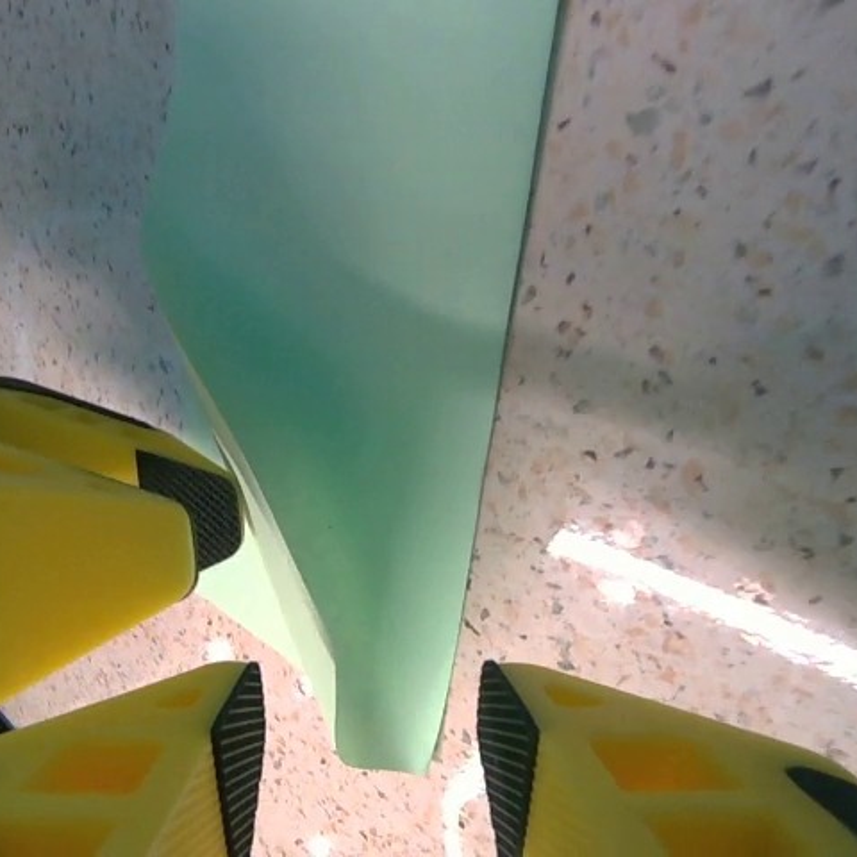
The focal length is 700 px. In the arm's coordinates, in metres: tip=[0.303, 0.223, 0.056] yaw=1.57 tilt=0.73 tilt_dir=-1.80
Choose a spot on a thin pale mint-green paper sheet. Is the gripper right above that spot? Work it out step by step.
Thin pale mint-green paper sheet: pixel (336, 215)
Where the gripper would land: (545, 561)
Error right in the image: about -0.049 m
Error up in the image: about 0.061 m
Image right, in the arm's axes = (cos(yaw), sin(yaw)) = (cos(1.57), sin(1.57)) = (0.001, 1.000)
Image up, in the arm's axes = (-sin(yaw), cos(yaw)) = (-1.000, 0.001)
Move = error right * image right + error up * image up = -0.049 * (0.001, 1.000) + 0.061 * (-1.000, 0.001) = (-0.061, -0.049) m
New position = tip + move = (0.303, 0.223) + (-0.061, -0.049) = (0.242, 0.174) m
Length of the move = sqrt((-0.061)^2 + (-0.049)^2) = 0.078 m
Lined up (within 0.02 m)? 0.078 >= 0.02, so no
